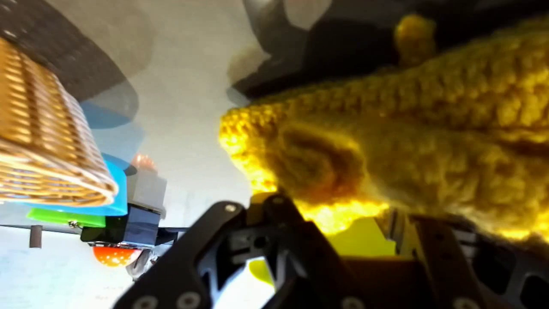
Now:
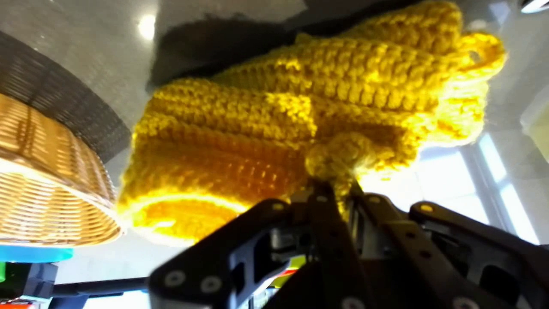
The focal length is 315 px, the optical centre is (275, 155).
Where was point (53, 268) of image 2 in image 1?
[155, 214]
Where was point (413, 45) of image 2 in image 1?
out of view
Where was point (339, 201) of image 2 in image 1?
moved
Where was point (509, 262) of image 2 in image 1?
on the gripper
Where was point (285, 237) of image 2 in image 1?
on the gripper
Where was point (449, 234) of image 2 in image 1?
on the gripper
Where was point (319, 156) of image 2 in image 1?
moved
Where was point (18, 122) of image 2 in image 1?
out of view
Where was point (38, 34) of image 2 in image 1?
out of view
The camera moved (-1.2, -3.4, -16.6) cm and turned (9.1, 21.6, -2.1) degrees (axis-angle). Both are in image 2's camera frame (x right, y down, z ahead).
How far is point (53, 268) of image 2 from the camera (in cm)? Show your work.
In image 1: (155, 214)
Lens distortion: small
With the camera's turn undone = (155, 214) rotated by (-9.1, -21.6, 2.1) degrees = (-30, 284)
Disparity in x = -30 − 53 = -83 px
Pixels from centre = -30 − 275 = -305 px
Depth = (focal length × move right − pixels from centre × move ahead) ÷ disparity = (315 × (-1.2) − (-305) × (-16.6)) ÷ (-83) = (-378 − 5063) ÷ (-83) = -5441 ÷ (-83) = 65.6 cm
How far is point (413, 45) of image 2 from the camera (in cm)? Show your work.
In image 1: out of view, so can't triangulate
Depth ≈ 14.5 cm
